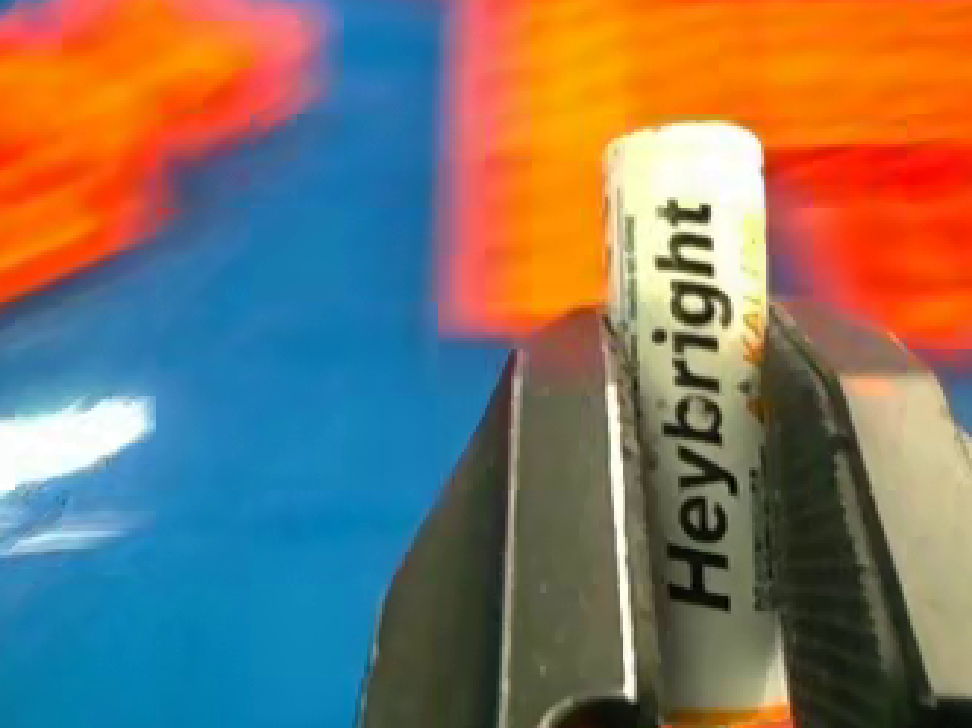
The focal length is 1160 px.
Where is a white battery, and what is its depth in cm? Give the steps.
Pixel: (685, 183)
Edge pixels: (681, 124), (706, 725)
Span in the image = sqrt((706 - 681)**2 + (725 - 124)**2) = 602 px
Physical span ~ 4.7 cm
Distance = focal length * physical span / span in the image = 1160 * 4.7 / 602 = 9.1 cm
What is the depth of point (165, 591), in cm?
15.1
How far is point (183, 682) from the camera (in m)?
0.146
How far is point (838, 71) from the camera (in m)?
0.194
